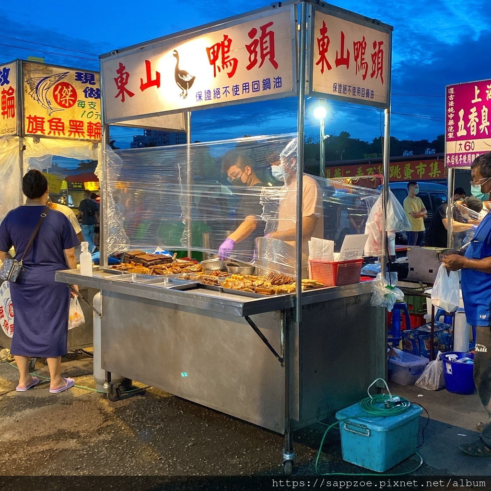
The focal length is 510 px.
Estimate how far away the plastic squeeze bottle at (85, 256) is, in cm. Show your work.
Endpoints: (86, 241), (86, 275)
Real size ≈ 27.7 cm
Size in pixels = 275 − 241 = 34 px
Distance = focal length × real size / size in pixels = 510 × 27.7 / 34 = 415.5 cm
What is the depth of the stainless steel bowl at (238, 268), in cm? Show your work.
Endpoints: (226, 267), (255, 268)
Real size ≈ 22.2 cm
Size in pixels = √((255 − 226)² + (268 − 267)²) = 29 px
Distance = focal length × real size / size in pixels = 510 × 22.2 / 29 = 390.4 cm
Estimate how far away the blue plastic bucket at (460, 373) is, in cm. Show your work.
Endpoints: (458, 351), (458, 394)
Real size ≈ 36.6 cm
Size in pixels = 394 − 351 = 43 px
Distance = focal length × real size / size in pixels = 510 × 36.6 / 43 = 434.1 cm
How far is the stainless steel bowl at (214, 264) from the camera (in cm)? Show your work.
Endpoints: (201, 264), (224, 263)
Real size ≈ 19.2 cm
Size in pixels = √((224 − 201)² + (264 − 263)²) = 23 px
Distance = focal length × real size / size in pixels = 510 × 19.2 / 23 = 425.7 cm
